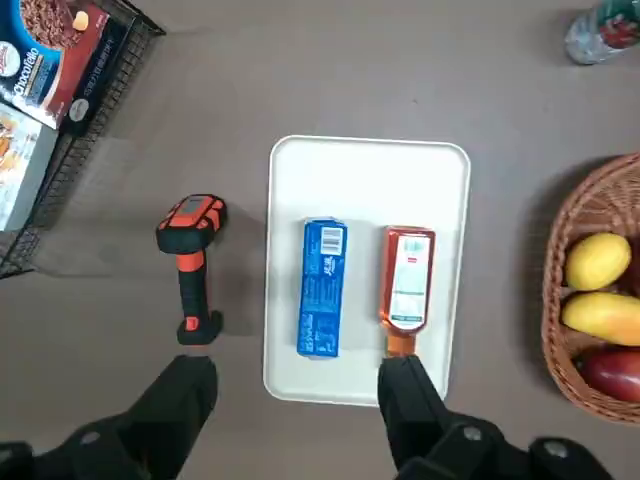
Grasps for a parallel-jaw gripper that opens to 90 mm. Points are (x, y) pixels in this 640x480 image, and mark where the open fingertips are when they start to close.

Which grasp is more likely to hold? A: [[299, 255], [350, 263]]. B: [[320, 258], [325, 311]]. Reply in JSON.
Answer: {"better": "A", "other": "too_narrow"}

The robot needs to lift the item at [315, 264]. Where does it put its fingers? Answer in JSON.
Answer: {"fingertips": [[296, 282], [350, 287]]}

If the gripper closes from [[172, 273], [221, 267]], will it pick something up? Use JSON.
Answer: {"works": true}

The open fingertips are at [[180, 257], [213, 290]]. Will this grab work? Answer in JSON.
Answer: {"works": false, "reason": "finger_hits_object"}

